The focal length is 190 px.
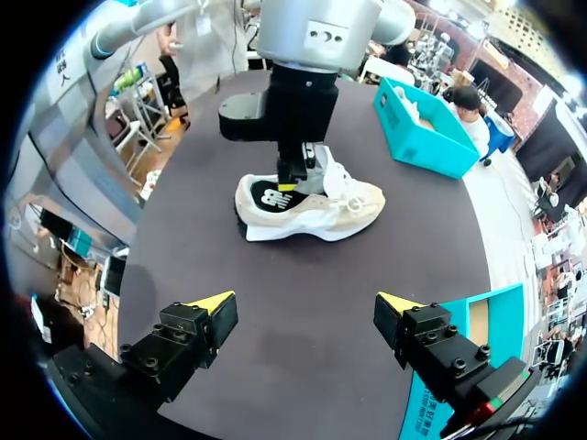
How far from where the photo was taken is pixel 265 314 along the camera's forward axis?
30.1 cm

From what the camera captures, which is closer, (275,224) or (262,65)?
(275,224)

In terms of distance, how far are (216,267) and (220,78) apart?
969mm

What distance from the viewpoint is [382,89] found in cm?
54.8

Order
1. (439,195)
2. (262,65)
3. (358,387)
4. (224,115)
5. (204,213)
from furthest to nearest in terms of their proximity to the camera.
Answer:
(262,65), (439,195), (204,213), (358,387), (224,115)

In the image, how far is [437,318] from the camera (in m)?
0.06

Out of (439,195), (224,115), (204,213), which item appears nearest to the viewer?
(224,115)

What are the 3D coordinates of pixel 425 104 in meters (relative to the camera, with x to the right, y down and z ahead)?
(0.514, -0.527, 0.597)

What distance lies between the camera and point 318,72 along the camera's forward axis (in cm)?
12.4

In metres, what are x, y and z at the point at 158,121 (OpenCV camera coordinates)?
(-1.676, -1.176, 1.459)

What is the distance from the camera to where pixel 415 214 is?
0.43 metres

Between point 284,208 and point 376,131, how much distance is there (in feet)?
1.52

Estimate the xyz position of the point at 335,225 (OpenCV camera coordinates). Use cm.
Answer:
(5.0, 0.1, 33.4)

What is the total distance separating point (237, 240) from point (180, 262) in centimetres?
12.9

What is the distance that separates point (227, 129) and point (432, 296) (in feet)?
1.54

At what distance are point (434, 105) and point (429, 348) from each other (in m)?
0.94

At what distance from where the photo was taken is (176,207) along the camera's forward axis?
36.5 cm

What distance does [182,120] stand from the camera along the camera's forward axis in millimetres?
1577

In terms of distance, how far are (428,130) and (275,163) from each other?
16.07 inches

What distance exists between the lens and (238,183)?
0.41m

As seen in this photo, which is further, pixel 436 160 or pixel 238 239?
pixel 436 160

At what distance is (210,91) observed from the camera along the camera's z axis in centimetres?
73.1

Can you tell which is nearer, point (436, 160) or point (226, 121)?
point (226, 121)
